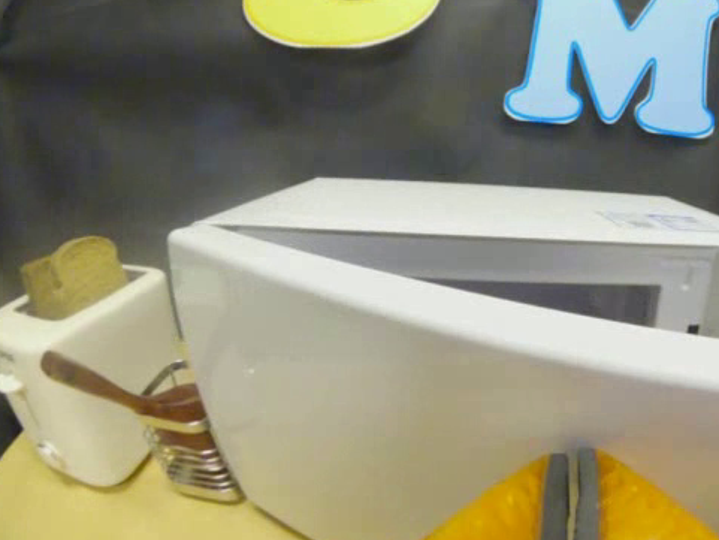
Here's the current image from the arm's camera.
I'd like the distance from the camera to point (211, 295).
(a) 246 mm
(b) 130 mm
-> a
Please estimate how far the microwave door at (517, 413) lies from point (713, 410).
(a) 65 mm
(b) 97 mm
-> a
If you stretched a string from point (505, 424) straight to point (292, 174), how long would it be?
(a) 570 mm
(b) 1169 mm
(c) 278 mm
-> a
